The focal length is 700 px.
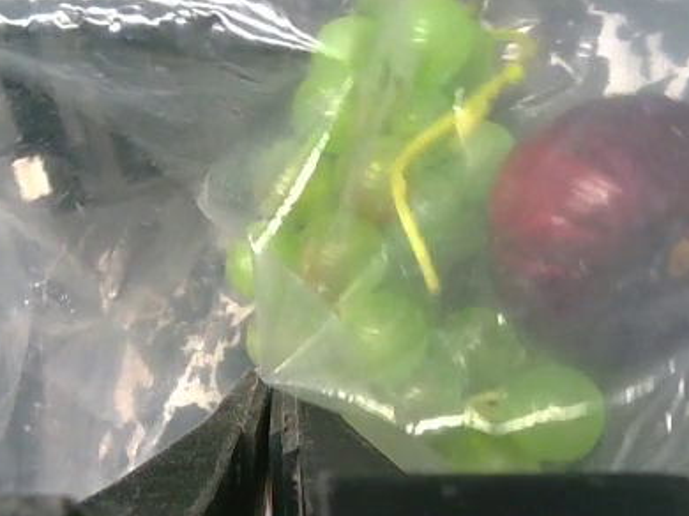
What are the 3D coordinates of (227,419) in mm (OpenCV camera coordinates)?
(-19, 26, 109)

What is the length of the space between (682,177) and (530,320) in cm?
4.6

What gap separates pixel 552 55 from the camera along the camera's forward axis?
7.06 inches

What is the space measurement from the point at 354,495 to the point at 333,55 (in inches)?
6.26

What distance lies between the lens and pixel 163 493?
0.078 metres

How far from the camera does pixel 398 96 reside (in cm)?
18.0

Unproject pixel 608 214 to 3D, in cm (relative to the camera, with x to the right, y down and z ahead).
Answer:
(5.9, -1.0, 15.9)

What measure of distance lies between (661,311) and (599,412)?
0.090 ft

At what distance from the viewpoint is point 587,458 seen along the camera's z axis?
164mm

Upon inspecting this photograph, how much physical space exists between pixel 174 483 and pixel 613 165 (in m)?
0.123

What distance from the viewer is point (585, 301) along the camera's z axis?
163 mm

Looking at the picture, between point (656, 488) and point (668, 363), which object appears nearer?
point (656, 488)

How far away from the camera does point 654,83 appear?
16.5cm

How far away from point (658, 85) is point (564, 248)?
43 millimetres

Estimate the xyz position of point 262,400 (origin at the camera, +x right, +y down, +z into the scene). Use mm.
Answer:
(-15, 26, 125)

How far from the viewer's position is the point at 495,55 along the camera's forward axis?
0.182 meters

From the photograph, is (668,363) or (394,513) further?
(668,363)

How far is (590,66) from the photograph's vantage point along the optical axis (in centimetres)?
17.3

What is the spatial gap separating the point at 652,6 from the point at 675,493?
15.9cm

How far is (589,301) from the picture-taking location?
0.534 feet
